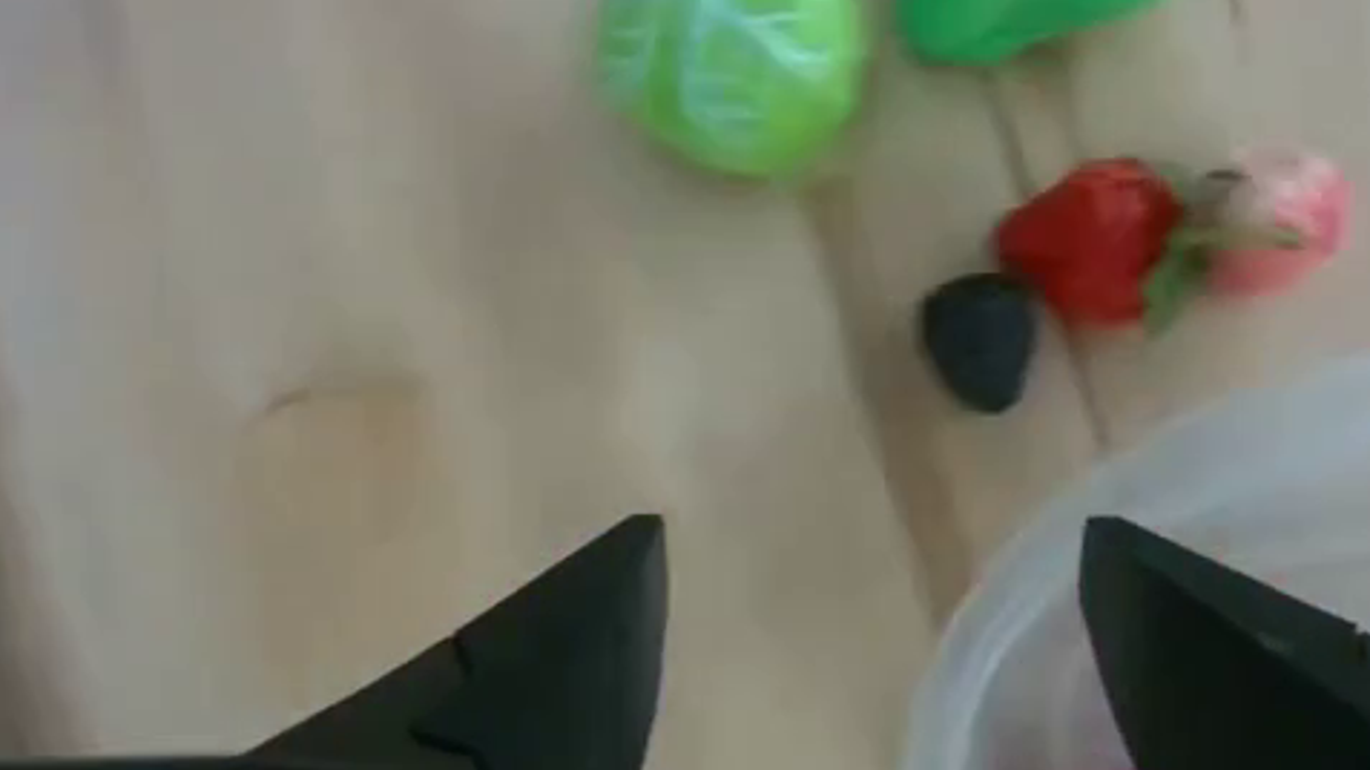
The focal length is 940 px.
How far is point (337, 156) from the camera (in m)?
0.20
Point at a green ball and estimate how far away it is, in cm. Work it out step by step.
Location: (730, 10)
Edge pixels: (598, 31), (863, 31)
Apparent span = 863 - 598 = 265 px
True span: about 4.6 cm
Distance = focal length * true span / apparent span = 940 * 4.6 / 265 = 16.3 cm
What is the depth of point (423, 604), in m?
0.20
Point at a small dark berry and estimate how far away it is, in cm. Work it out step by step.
Location: (977, 328)
Edge pixels: (977, 274), (977, 409)
Apparent span = 409 - 274 = 135 px
True span: about 2.6 cm
Distance = focal length * true span / apparent span = 940 * 2.6 / 135 = 18.1 cm
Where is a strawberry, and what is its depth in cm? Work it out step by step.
Location: (1081, 239)
Edge pixels: (1044, 295), (1160, 179)
Apparent span = sqrt((1160 - 1044)^2 + (295 - 179)^2) = 164 px
True span: about 2.9 cm
Distance = focal length * true span / apparent span = 940 * 2.9 / 164 = 16.6 cm
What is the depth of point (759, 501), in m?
0.20
